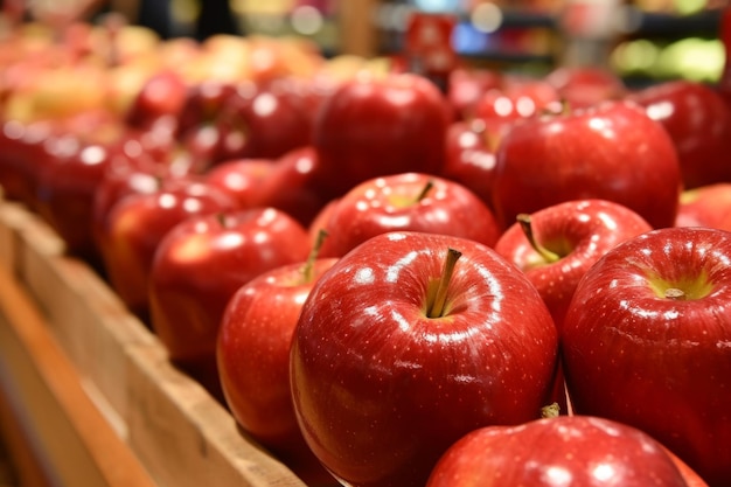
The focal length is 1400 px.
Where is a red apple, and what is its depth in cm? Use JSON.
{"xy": [214, 278], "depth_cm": 61.9}
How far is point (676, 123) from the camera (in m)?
0.66
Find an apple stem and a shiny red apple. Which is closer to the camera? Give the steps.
Apple stem: at (441, 285), depth ≈ 45.9 cm
Shiny red apple: at (589, 164), depth ≈ 56.6 cm
Comparison: 45.9 < 56.6
Closer: apple stem
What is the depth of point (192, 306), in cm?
63.0
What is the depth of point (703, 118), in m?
0.66
